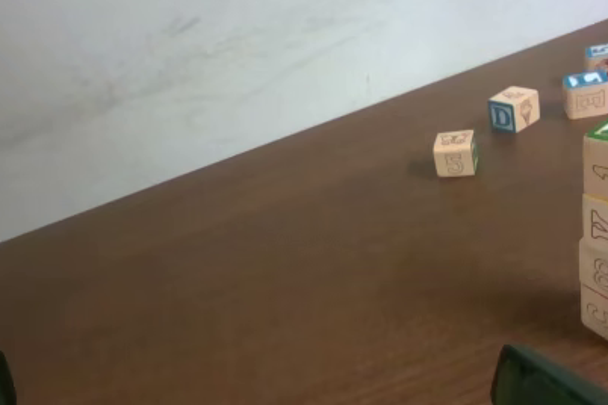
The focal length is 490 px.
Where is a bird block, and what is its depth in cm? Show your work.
Pixel: (456, 147)
Edge pixels: (453, 131), (457, 176)
Span in pixels = sqrt((457 - 453)**2 + (176 - 131)**2) = 45 px
Physical span ~ 3.9 cm
Distance from the camera = focal length * physical span / span in pixels = 490 * 3.9 / 45 = 42.5 cm
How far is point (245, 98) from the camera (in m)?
0.600
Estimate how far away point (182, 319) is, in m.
0.392
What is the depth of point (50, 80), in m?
0.568
